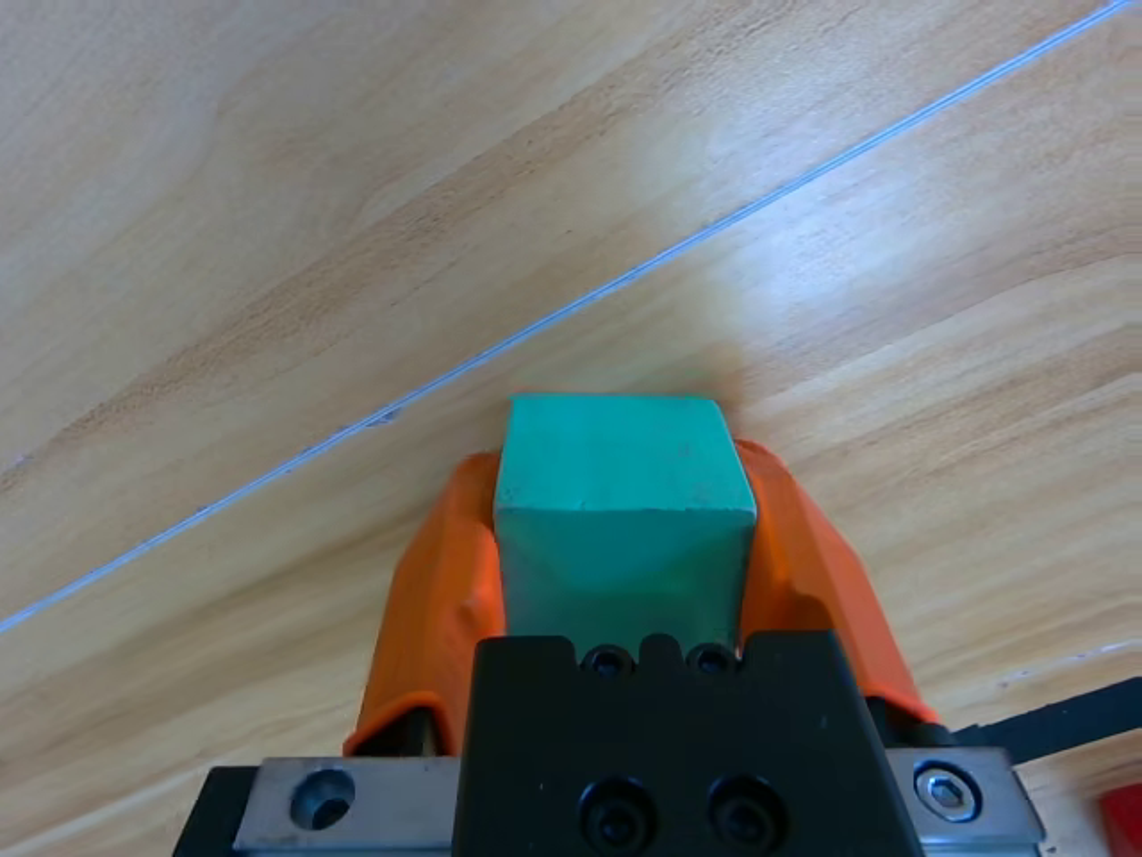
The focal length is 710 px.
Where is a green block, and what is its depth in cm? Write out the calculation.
Location: (625, 499)
Opposite edges: (495, 525), (753, 525)
Size in the image = 753 - 495 = 258 px
Actual size ~ 4.1 cm
Distance = focal length * actual size / size in the image = 710 * 4.1 / 258 = 11.3 cm
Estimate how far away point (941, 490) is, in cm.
15.0
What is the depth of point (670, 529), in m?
0.110
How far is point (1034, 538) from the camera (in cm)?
15.6
